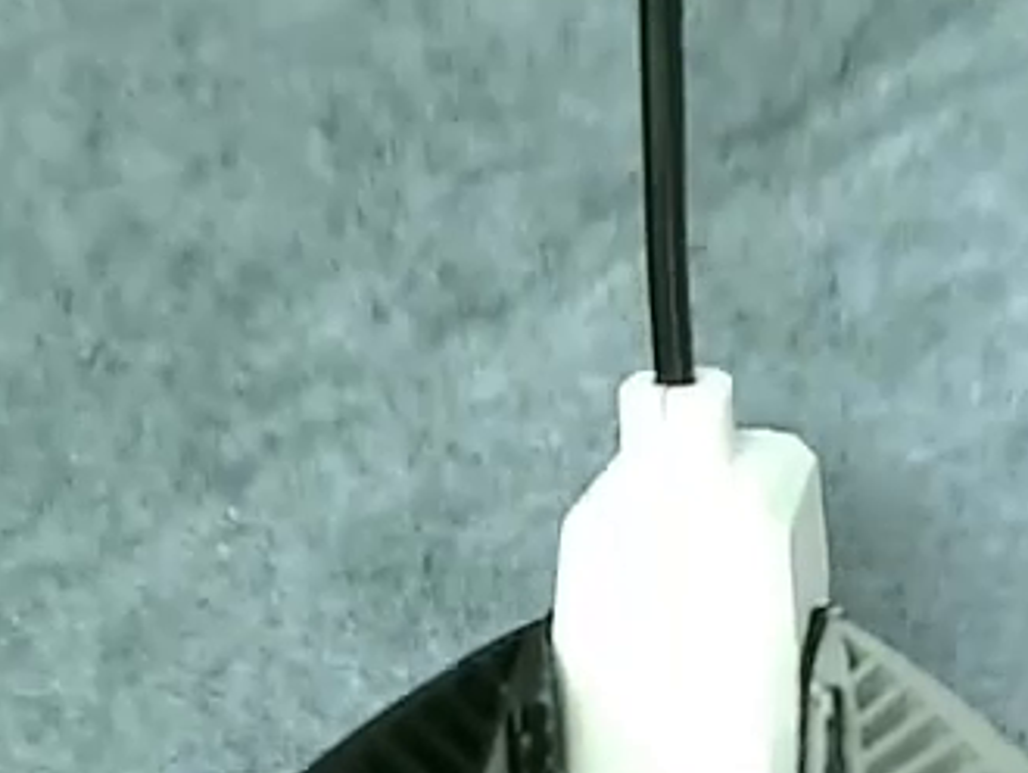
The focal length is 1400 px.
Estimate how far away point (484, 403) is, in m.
0.16
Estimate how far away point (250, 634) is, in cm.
17.0
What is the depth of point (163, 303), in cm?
15.3
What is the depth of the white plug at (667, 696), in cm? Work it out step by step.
Physical size ≈ 2.2 cm
Opposite edges: (563, 689), (799, 707)
Size in the image = √((799 - 563)² + (707 - 689)²) = 237 px
Distance from the camera = focal length × physical size / size in the image = 1400 × 2.2 / 237 = 13.0 cm
